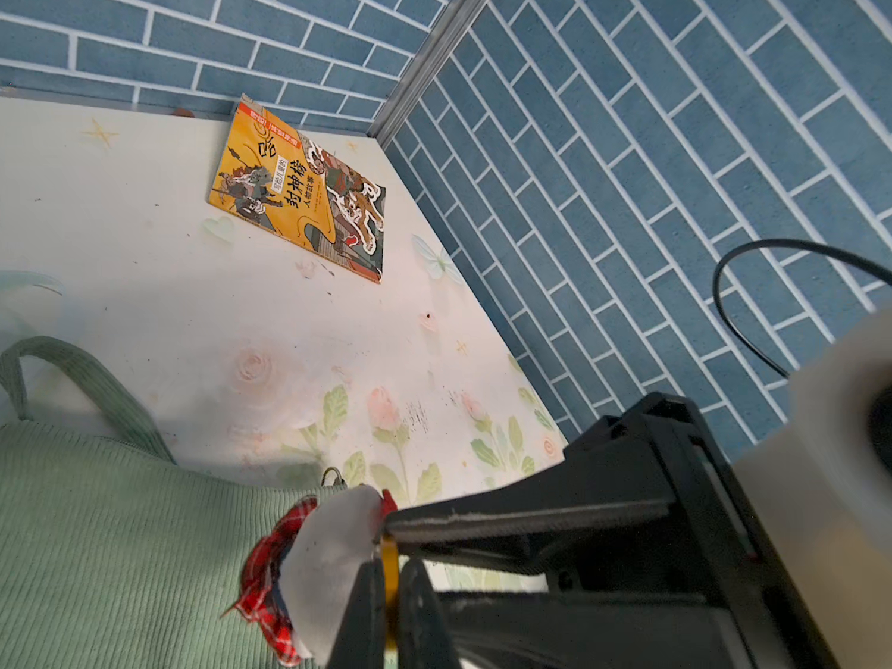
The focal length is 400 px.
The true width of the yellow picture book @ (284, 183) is 22.2 cm.
